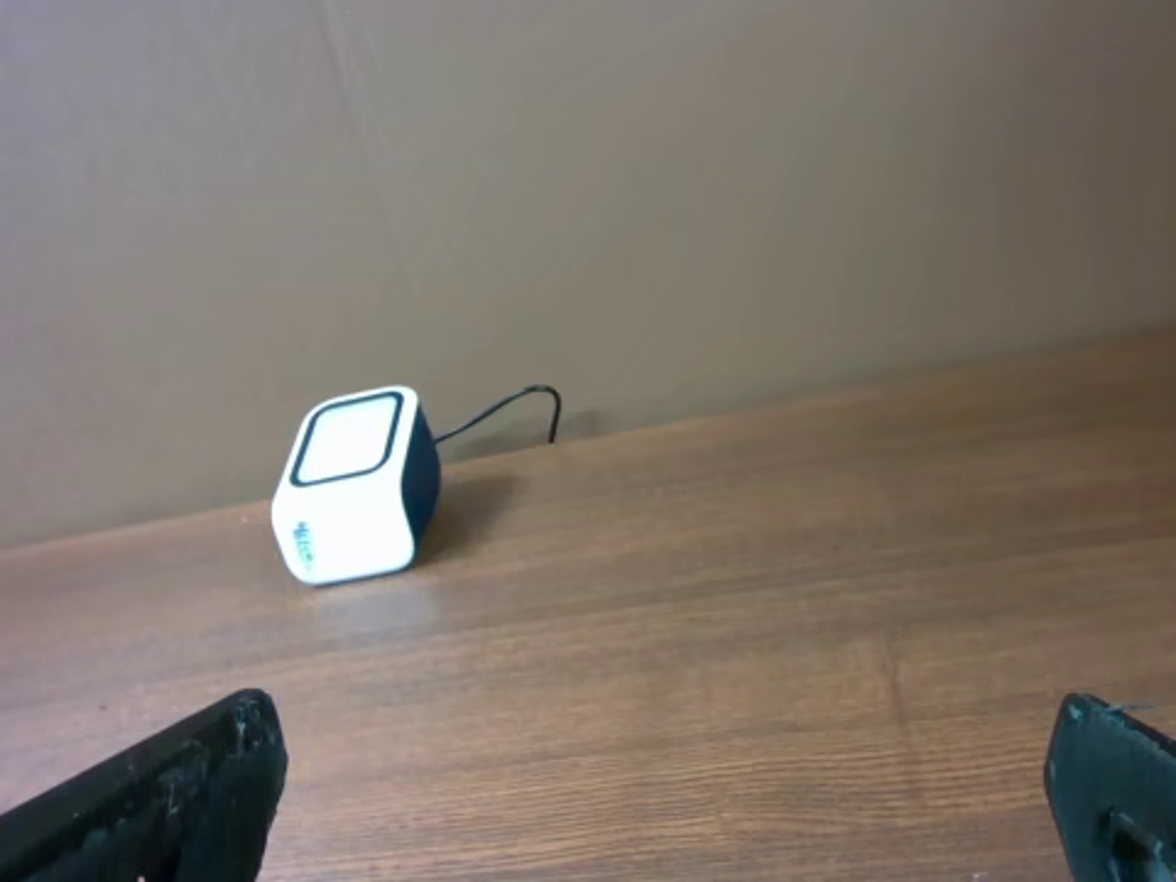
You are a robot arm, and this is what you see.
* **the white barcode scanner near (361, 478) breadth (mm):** 110
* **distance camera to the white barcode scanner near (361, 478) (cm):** 50.6
